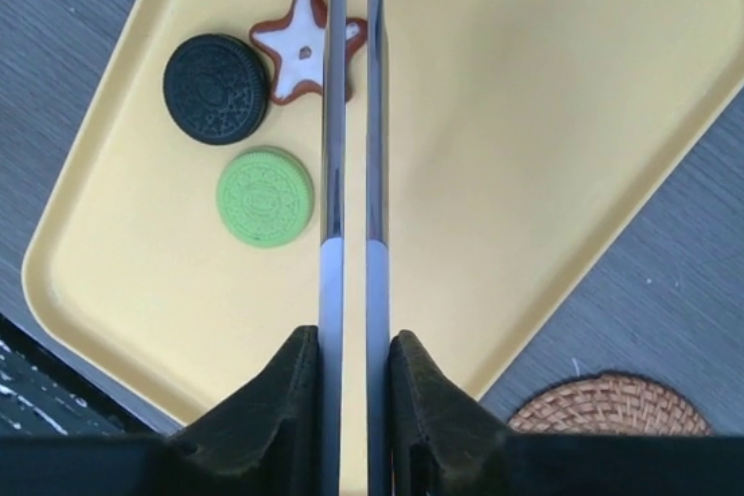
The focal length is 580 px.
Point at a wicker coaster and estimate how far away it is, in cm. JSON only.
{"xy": [611, 405], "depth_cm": 26.6}
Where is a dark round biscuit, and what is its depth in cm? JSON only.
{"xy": [214, 69], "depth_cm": 24.4}
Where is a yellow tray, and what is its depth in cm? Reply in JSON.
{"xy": [579, 49], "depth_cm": 22.9}
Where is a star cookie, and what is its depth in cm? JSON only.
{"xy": [289, 36], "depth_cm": 23.6}
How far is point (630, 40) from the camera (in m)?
0.225
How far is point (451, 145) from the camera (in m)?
0.248
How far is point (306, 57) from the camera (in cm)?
23.7
